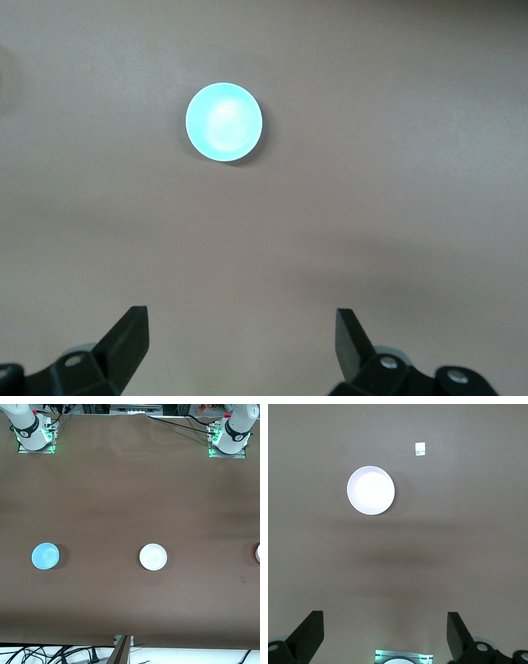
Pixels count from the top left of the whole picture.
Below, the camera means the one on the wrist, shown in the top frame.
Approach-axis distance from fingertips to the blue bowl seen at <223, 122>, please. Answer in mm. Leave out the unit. 386
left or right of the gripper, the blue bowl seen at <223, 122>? left
